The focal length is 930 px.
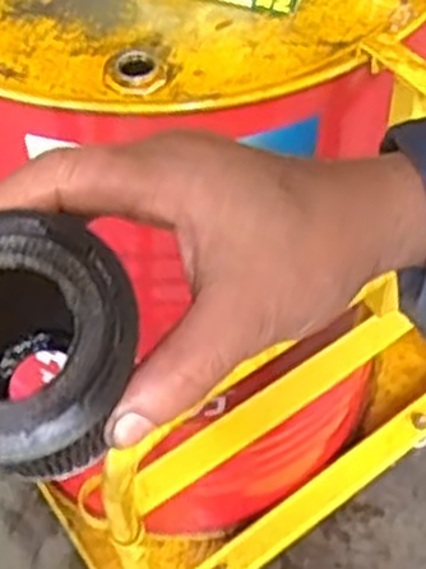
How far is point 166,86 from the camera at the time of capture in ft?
2.269

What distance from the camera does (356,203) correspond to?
326 mm

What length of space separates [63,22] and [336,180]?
0.473m

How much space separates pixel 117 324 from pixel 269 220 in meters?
0.065

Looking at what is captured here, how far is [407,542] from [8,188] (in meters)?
1.281

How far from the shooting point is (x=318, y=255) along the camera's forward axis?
314 mm

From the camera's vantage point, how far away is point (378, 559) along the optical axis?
1438mm

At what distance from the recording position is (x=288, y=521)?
133.7 centimetres

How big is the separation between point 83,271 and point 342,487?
3.799 feet

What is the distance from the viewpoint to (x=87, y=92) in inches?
27.01

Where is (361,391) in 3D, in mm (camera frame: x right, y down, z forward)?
(204, 143, 1299)

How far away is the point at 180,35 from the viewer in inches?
28.43

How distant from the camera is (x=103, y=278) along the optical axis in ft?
0.902

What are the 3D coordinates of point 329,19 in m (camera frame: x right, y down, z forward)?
(0.095, -0.217, 0.742)

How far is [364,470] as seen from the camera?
54.24 inches

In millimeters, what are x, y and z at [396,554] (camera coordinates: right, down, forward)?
(274, 397, 1446)

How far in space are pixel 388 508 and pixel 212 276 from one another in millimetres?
1233

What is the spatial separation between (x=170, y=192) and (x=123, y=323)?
51 mm
